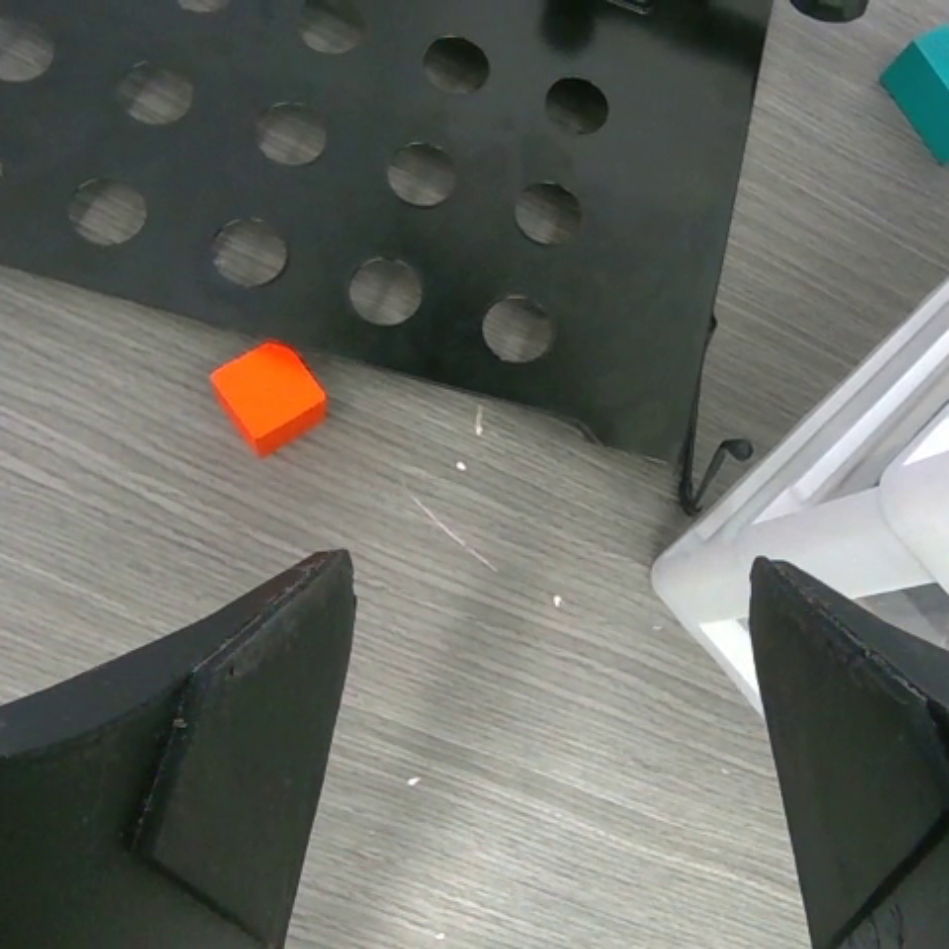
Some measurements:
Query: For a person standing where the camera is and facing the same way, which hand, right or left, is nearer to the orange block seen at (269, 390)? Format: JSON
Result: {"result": "left"}
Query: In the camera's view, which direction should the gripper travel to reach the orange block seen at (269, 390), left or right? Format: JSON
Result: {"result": "left"}
